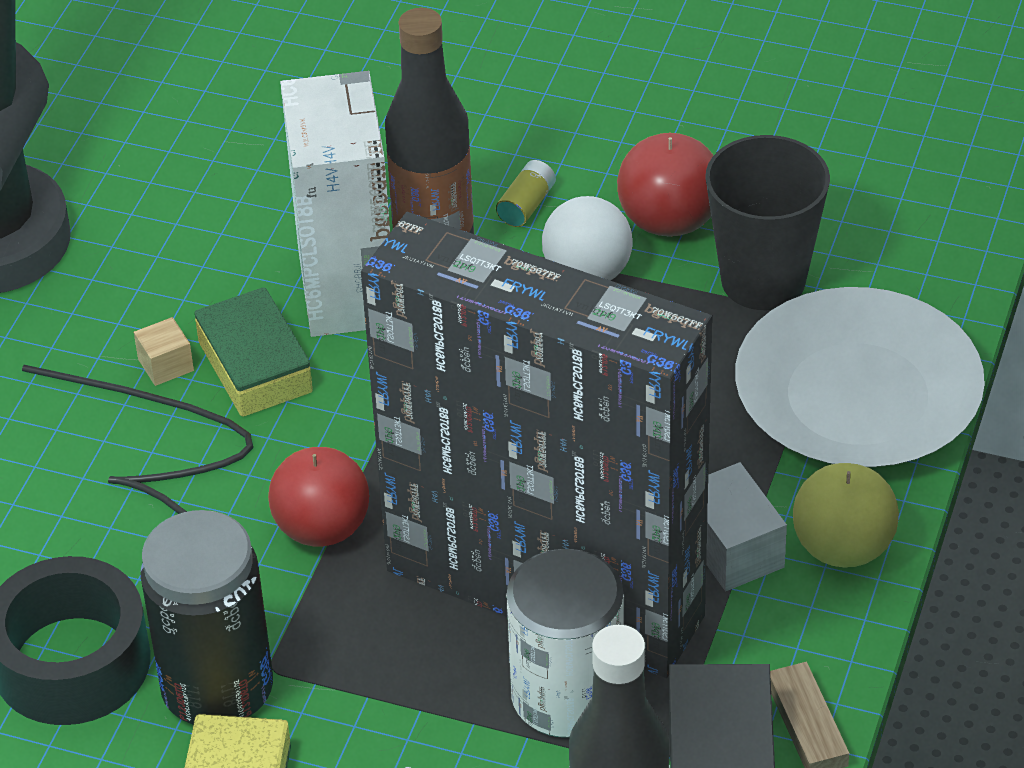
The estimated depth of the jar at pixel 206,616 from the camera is 200 cm.
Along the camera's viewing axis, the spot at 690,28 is 256 cm out.
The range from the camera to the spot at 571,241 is 231 cm.
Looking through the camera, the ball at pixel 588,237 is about 231 cm away.
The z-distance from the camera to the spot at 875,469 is 222 cm.
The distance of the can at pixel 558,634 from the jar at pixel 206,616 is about 22 cm.
